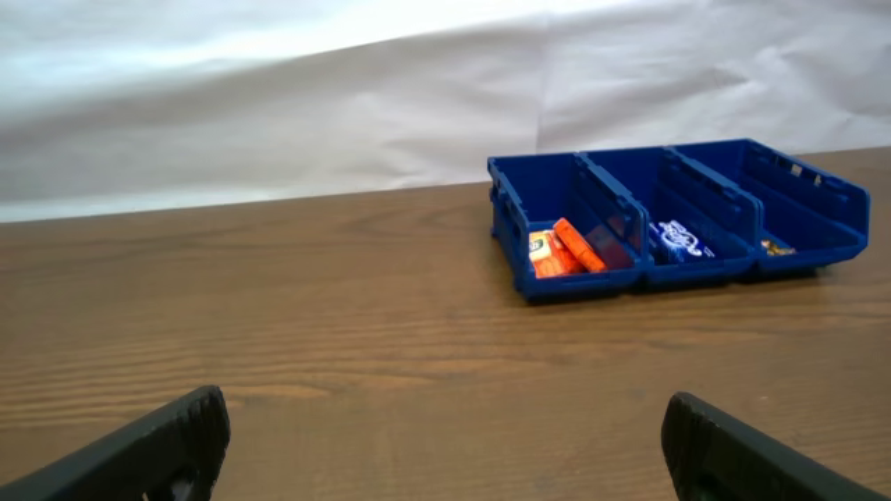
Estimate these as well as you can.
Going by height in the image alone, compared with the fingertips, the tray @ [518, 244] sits higher.
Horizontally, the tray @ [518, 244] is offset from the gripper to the right.
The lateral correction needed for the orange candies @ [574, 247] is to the right.
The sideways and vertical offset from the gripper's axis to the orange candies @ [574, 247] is 4 inches right and 4 inches down.
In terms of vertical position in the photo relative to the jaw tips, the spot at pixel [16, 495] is further down.
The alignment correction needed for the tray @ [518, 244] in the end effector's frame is 2 inches right and 4 inches down.
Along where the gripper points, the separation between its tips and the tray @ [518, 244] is 11 inches.
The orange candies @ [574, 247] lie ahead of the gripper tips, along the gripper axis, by 12 inches.
